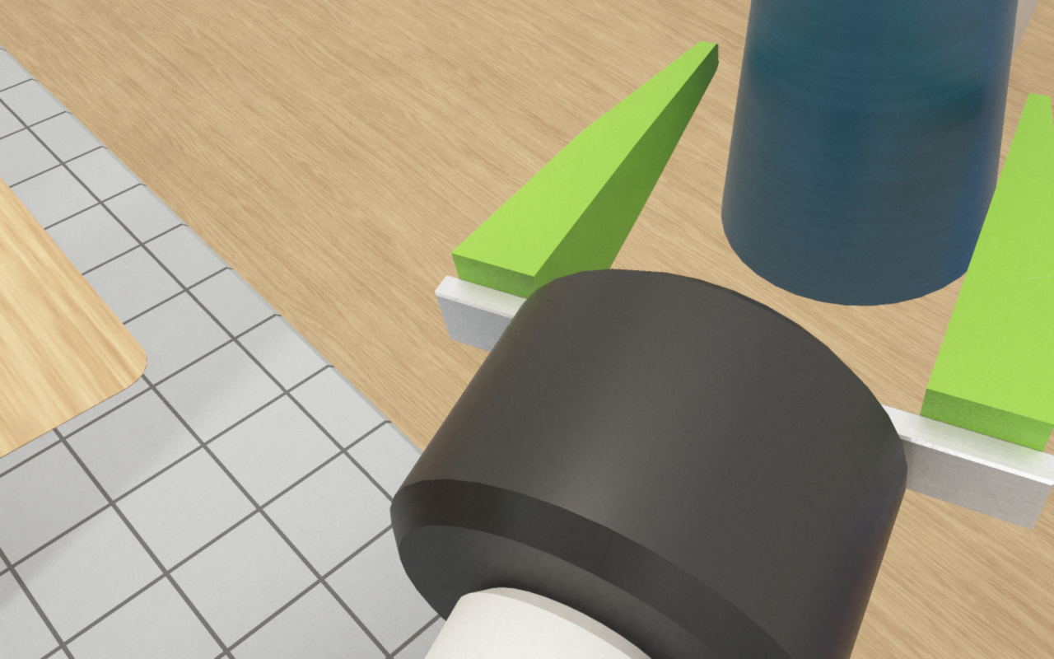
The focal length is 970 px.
### Which one is deeper in the image, the surface at x=655, y=88 or the surface at x=493, y=587?
surface at x=655, y=88

### Along the viewing direction, how far away is the surface at x=80, y=158? (in centimetres) Number only.
35.1

### How far into the scene is the surface at x=623, y=236, counting from the camera? (in centimetres) Number only.
23.6

### Which of the surface at x=670, y=238 and the surface at x=727, y=190 is the camera farther from?
surface at x=670, y=238

### So how far is the surface at x=727, y=190 from the surface at x=670, y=238? (in centimetres) Number only.
104.9

### What's the camera's distance to the surface at x=621, y=260? (in centimetres) Number only.
128.8

